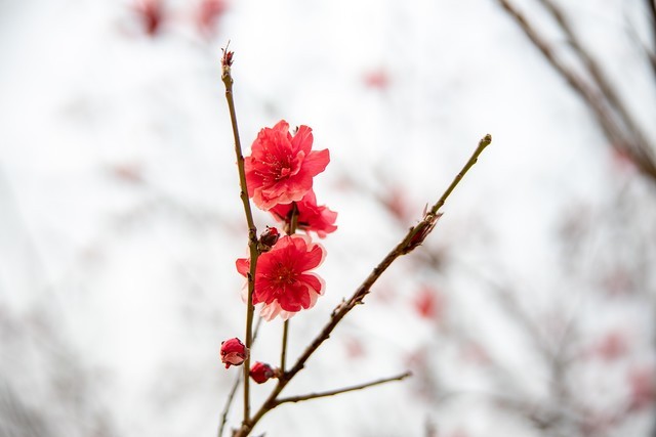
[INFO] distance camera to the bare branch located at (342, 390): 11.0 inches
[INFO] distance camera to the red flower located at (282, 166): 11.2 inches
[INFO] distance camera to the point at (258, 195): 11.0 inches
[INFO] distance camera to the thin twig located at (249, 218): 9.8 inches
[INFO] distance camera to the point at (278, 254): 10.9 inches
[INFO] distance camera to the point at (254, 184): 11.4 inches
